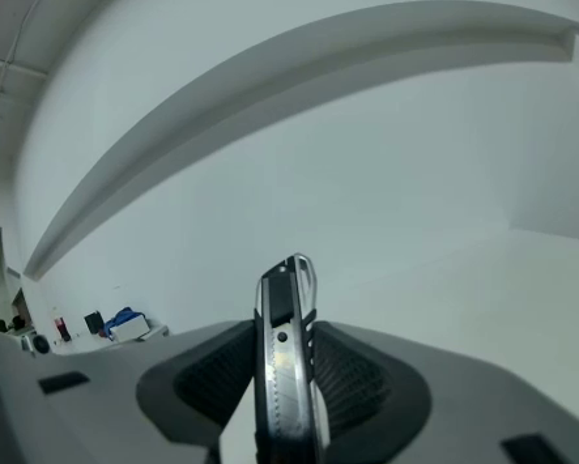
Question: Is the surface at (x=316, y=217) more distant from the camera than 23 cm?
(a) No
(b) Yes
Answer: b

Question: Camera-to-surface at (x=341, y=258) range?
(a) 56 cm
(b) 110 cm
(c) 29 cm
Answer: a

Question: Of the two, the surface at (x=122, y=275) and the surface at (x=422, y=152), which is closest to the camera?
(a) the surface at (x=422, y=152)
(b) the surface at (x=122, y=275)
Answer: a

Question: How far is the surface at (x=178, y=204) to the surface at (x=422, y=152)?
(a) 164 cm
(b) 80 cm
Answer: b

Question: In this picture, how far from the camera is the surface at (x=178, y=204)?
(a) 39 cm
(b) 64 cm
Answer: b

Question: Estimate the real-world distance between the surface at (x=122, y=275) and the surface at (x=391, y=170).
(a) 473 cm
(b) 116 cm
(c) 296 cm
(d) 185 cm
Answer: b

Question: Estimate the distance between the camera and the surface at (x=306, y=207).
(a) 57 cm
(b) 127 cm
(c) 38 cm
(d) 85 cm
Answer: a

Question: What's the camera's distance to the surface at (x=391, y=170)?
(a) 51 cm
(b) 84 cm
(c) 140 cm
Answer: a

